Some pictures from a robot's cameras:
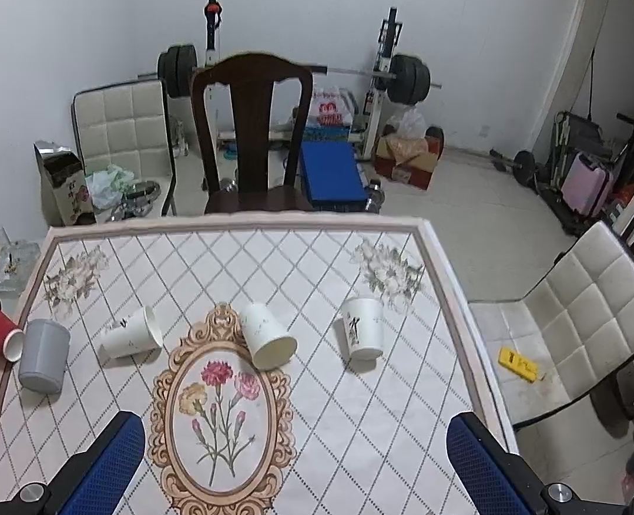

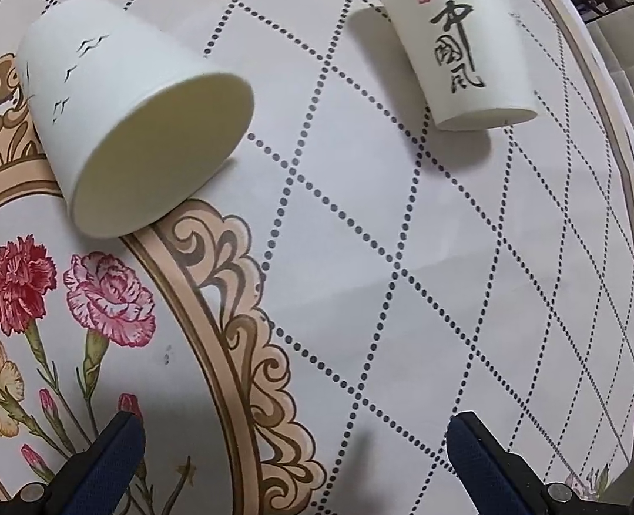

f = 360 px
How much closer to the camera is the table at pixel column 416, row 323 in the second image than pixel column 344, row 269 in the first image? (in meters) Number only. 0.536
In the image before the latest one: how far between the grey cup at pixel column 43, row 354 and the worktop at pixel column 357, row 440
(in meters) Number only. 0.500
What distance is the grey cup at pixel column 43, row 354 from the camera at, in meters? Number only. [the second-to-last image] 0.425
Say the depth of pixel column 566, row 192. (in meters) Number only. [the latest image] 0.200
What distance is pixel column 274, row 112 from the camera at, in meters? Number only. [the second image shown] 0.157
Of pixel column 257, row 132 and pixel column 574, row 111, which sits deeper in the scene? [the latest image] pixel column 574, row 111
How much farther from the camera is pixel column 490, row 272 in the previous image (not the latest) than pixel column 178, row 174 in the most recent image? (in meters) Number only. 1.721
